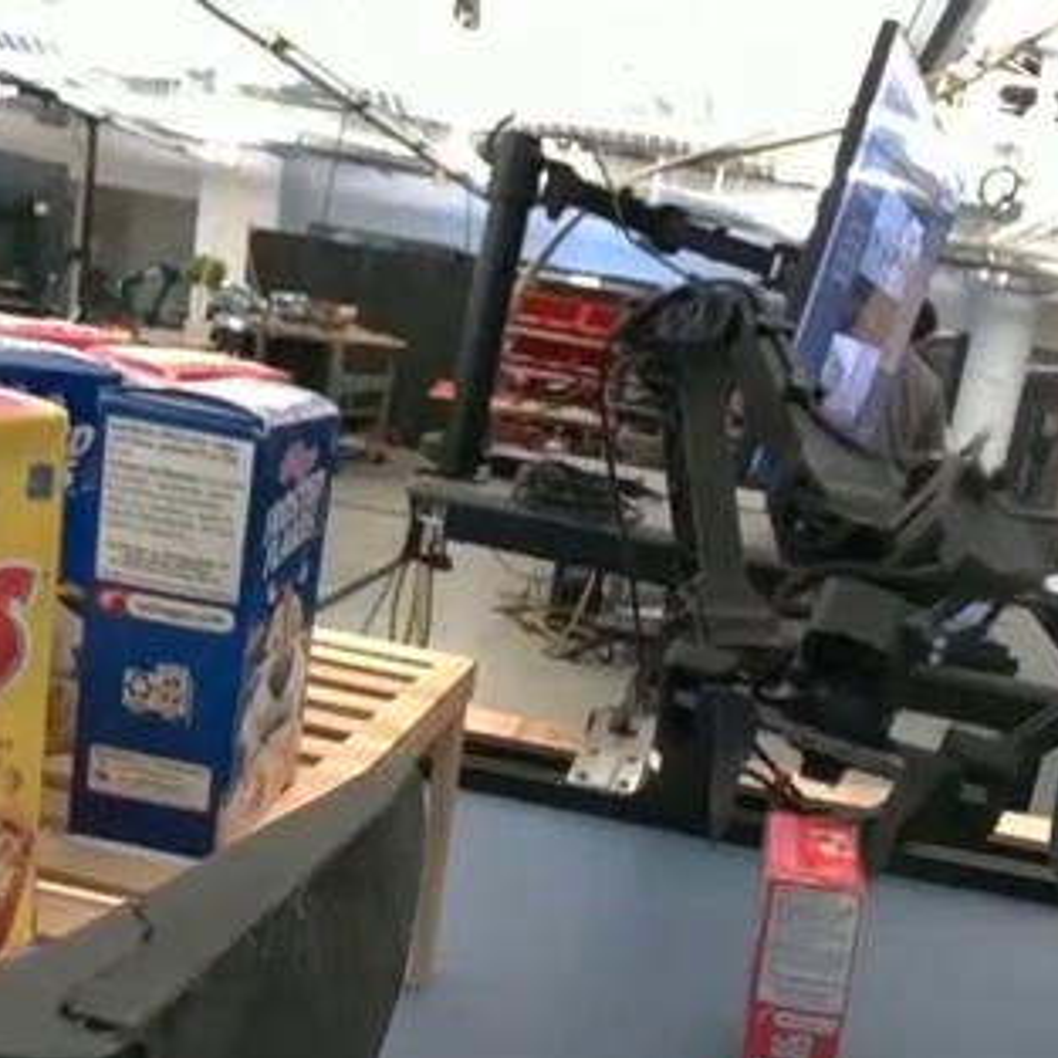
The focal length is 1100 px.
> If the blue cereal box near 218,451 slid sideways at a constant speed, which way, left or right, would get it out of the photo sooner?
left
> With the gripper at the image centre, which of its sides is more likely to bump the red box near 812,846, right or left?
right
